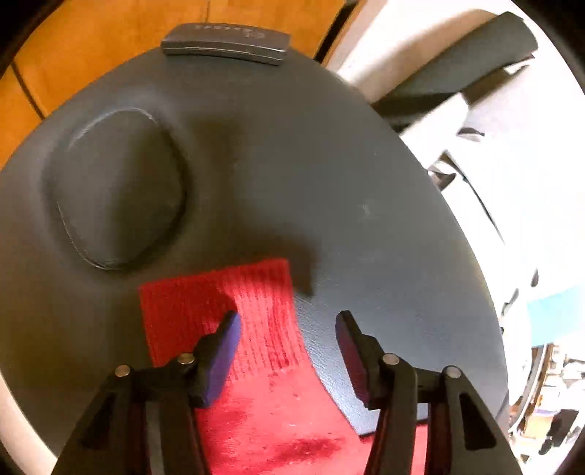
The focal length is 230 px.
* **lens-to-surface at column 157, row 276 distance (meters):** 0.14
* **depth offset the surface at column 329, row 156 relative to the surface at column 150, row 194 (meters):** 0.04
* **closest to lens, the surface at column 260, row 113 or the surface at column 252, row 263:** surface at column 252, row 263
